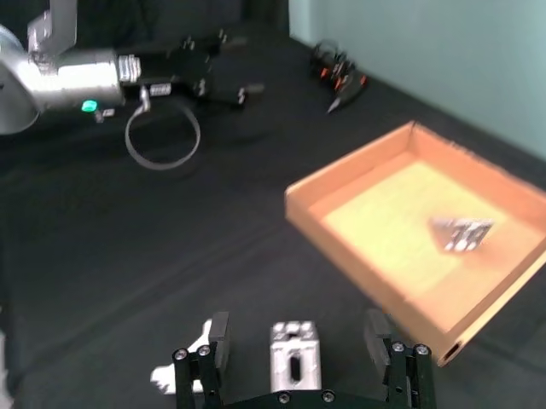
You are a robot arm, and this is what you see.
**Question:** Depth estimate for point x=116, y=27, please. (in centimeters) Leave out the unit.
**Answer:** 76.1

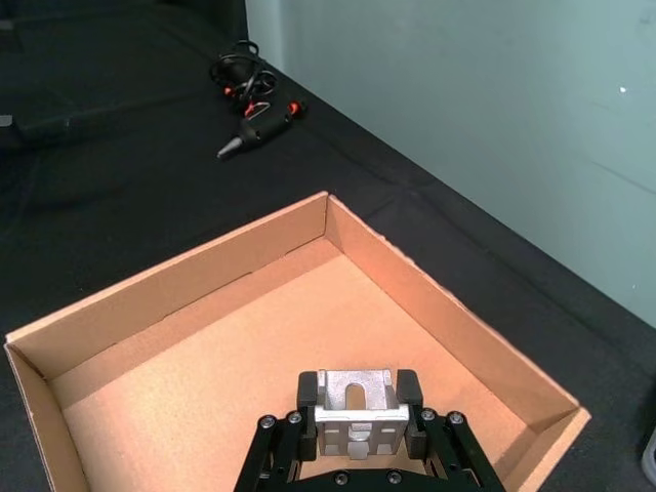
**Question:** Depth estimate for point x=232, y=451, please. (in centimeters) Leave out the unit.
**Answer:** 20.0

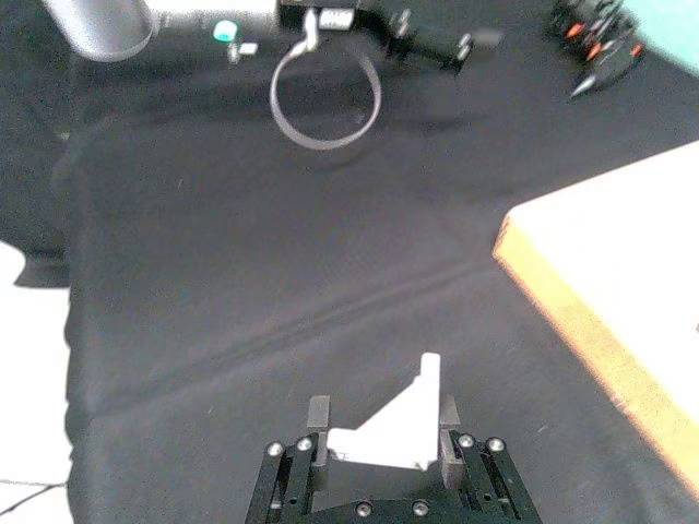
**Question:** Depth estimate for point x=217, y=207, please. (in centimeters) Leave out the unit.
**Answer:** 32.4

